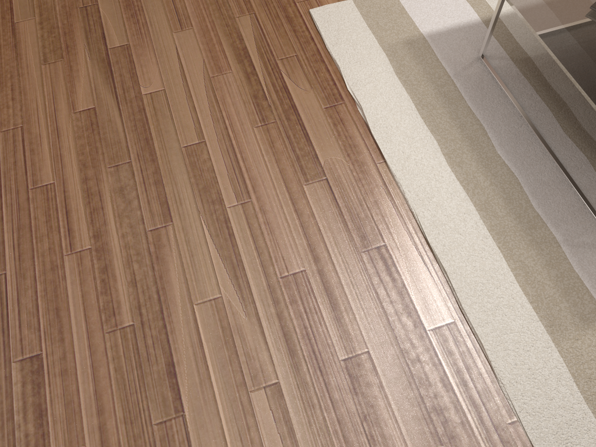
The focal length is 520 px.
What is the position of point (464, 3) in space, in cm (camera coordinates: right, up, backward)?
(67, 88, -207)

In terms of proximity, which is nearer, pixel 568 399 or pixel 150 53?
pixel 568 399

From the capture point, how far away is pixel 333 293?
58.9 inches

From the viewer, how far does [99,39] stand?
205 centimetres

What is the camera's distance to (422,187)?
1.65 metres

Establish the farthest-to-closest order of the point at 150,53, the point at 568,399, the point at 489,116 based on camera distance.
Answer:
the point at 150,53, the point at 489,116, the point at 568,399

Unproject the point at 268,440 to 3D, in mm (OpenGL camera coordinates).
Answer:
(-76, -550, -1307)

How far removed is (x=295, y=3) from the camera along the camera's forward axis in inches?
83.3

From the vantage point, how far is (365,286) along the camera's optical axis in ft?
4.92

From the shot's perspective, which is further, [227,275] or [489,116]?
[489,116]

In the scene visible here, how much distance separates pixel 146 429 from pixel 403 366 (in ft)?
2.26

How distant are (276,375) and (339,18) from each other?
4.62ft

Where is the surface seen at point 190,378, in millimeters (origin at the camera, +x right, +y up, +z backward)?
(-291, -416, -1389)

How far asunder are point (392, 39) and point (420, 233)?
0.84 metres

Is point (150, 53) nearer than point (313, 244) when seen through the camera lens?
No

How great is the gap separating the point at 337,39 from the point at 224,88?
19.0 inches

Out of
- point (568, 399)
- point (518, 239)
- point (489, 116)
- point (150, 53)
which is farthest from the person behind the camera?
point (150, 53)

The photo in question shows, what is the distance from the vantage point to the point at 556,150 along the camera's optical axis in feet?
5.60

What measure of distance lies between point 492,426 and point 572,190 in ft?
2.60

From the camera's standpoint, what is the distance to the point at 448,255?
153cm

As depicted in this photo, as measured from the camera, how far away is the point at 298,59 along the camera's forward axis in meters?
1.96

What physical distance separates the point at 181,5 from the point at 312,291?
4.50ft

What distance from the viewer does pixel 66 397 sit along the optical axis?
1.37 meters
